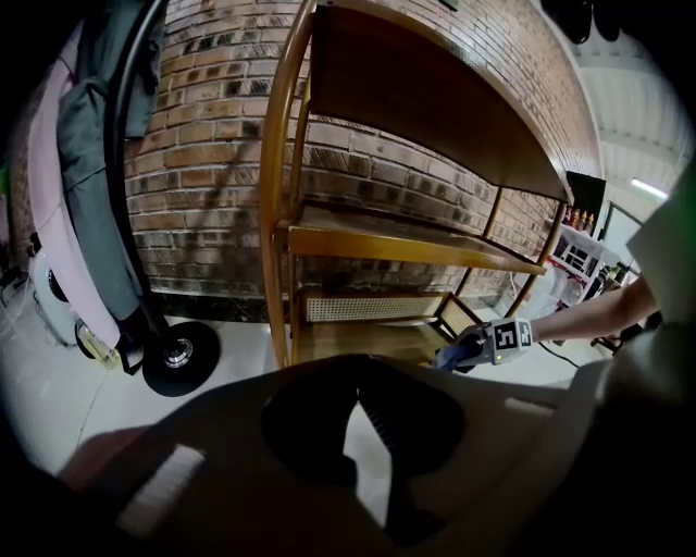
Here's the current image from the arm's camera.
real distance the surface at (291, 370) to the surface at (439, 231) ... 54.2cm.
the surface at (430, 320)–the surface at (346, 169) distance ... 71.7cm.
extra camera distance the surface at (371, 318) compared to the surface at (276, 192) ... 49.4cm.
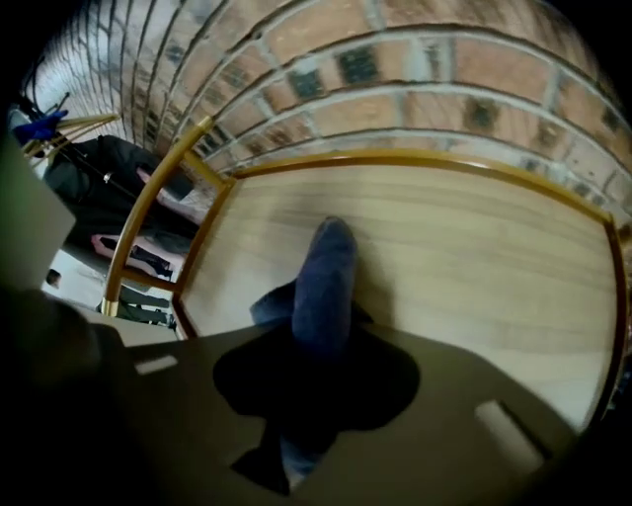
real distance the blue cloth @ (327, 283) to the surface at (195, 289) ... 25.7cm.
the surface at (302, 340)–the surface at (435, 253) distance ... 10.9cm.
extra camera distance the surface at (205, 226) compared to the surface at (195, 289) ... 4.1cm.
